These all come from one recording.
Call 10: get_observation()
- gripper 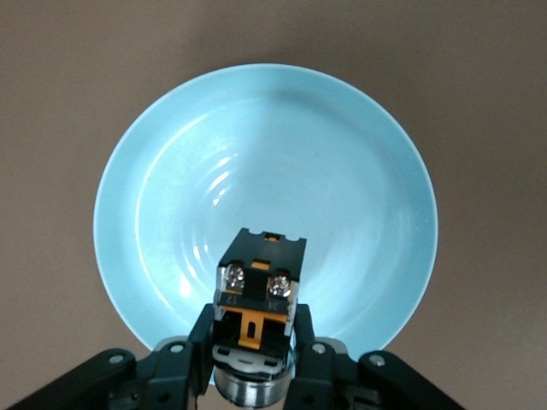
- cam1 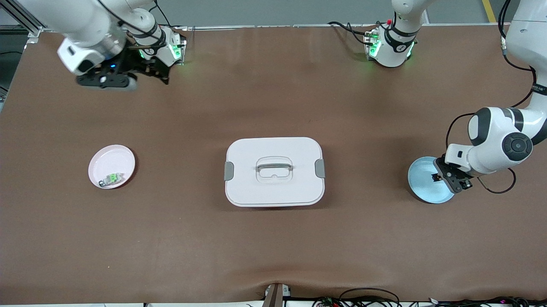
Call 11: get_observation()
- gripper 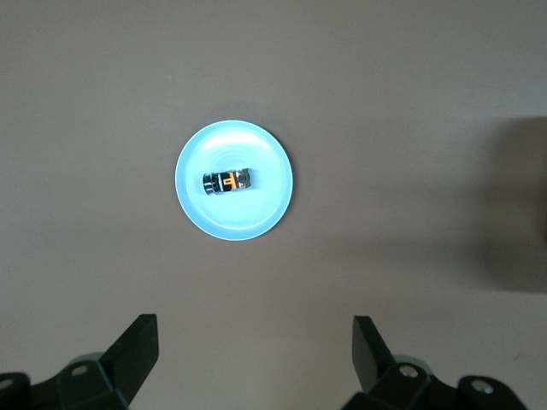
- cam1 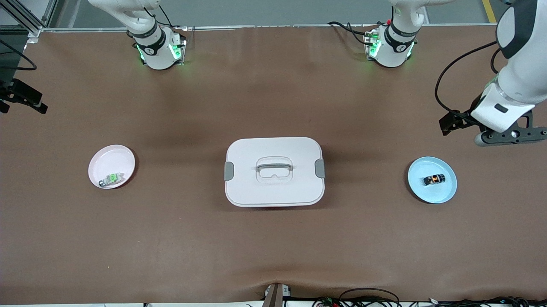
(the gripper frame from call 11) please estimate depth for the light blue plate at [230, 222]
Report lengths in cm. 53 centimetres
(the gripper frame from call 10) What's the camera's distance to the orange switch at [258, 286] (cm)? 12 centimetres
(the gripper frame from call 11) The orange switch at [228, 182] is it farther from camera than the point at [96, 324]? no
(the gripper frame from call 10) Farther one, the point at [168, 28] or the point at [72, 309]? the point at [72, 309]
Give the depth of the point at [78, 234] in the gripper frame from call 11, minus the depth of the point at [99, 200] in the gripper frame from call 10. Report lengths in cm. 40 centimetres
